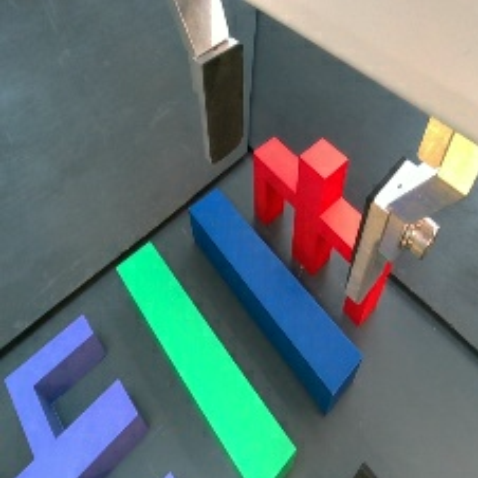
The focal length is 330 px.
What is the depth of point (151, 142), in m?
0.36
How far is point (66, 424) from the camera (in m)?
0.28
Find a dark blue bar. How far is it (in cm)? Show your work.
Location: (309, 341)
Edge pixels: (252, 314), (296, 281)
Span in the image = sqrt((296 - 252)^2 + (314 - 281)^2) = 55 px
Real span: about 4.8 cm
Depth = focal length * real span / span in the image = 330 * 4.8 / 55 = 28.8 cm
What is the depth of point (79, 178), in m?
0.33
